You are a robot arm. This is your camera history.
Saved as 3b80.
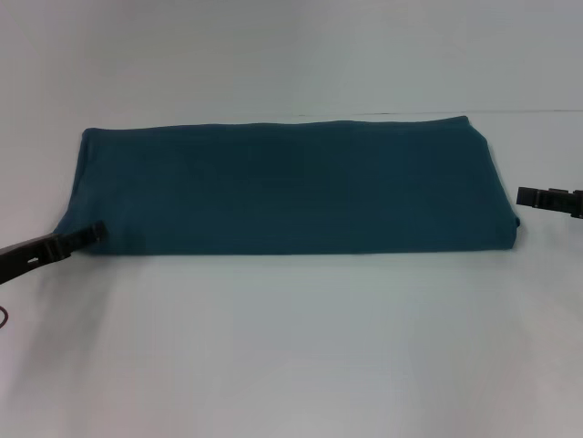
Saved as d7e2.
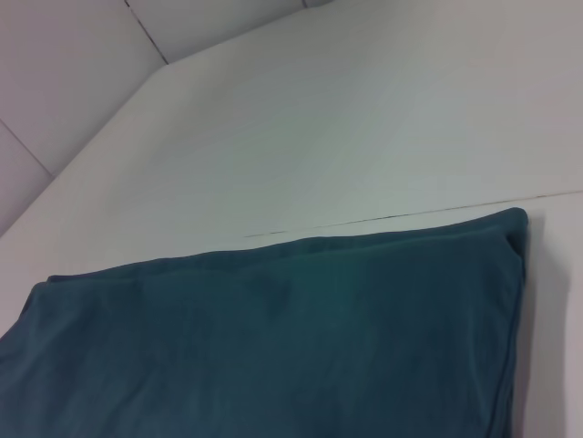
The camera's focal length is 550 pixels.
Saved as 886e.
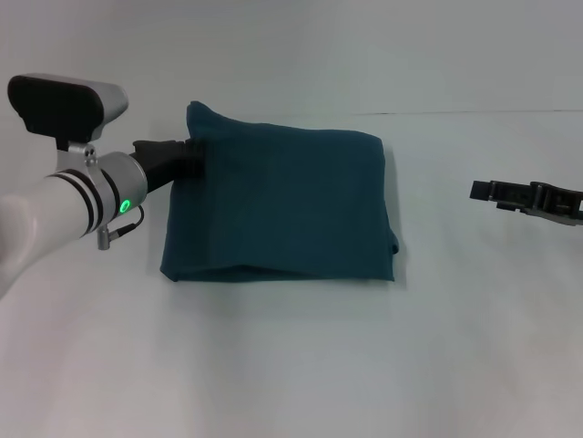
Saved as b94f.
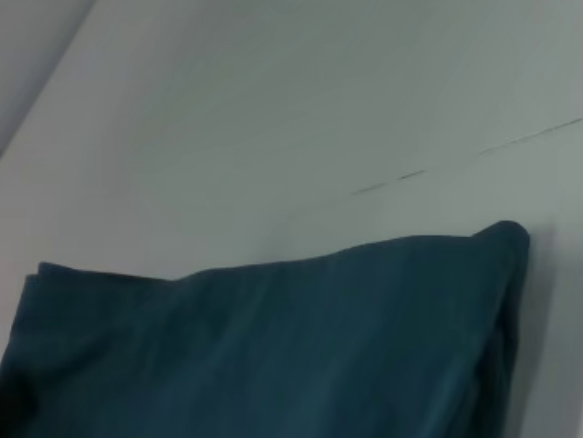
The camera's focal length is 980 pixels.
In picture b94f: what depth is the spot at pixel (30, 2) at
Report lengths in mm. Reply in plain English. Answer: From the lens, the spot at pixel (30, 2) is about 1092mm away.
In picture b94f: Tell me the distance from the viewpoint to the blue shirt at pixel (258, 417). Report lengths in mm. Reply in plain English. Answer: Relative to the camera, the blue shirt at pixel (258, 417) sits at a depth of 442mm.
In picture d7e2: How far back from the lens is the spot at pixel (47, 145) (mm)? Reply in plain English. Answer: The z-distance from the camera to the spot at pixel (47, 145) is 1011mm.
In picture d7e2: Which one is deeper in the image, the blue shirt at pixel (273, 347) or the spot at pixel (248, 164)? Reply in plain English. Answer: Between the spot at pixel (248, 164) and the blue shirt at pixel (273, 347), the more distant from the lens is the spot at pixel (248, 164).
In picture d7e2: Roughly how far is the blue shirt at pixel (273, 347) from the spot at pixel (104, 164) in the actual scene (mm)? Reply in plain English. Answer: The blue shirt at pixel (273, 347) and the spot at pixel (104, 164) sit about 641mm from each other.
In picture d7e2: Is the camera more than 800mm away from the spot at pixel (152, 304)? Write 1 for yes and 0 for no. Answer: 0
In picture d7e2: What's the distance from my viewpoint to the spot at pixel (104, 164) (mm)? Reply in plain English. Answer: The photo places the spot at pixel (104, 164) at a depth of 927mm.
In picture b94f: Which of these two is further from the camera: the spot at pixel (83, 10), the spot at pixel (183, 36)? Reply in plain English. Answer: Out of the spot at pixel (83, 10) and the spot at pixel (183, 36), the one further from the camera is the spot at pixel (83, 10).
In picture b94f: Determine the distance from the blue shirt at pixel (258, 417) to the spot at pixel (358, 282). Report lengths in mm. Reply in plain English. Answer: Between the blue shirt at pixel (258, 417) and the spot at pixel (358, 282), the distance is 74mm.
